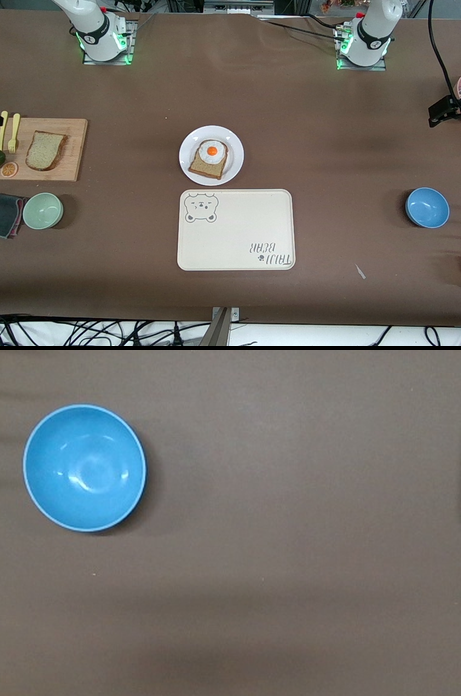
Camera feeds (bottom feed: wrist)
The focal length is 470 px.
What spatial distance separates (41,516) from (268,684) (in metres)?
0.346

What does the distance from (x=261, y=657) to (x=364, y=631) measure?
0.129 metres

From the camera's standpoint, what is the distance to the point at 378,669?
0.568 metres

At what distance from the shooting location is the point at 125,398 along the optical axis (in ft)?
1.804

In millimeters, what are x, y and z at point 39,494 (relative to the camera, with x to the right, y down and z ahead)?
(-211, -31, 515)

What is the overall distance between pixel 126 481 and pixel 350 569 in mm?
282

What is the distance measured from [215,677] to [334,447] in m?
0.310

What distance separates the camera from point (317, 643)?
22.29 inches

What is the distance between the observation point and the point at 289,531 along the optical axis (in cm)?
55.8

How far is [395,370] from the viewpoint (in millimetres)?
546

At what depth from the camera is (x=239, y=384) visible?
548 millimetres

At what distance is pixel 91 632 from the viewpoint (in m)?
0.568

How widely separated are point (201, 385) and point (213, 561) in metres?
0.201

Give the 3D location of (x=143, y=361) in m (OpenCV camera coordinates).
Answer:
(-0.099, -0.181, 0.547)

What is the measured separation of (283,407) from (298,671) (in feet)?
1.033

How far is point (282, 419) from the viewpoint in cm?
55.0

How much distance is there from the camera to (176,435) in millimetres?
552

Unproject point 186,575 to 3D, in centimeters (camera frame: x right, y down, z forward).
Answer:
(-5.3, 6.4, 56.2)
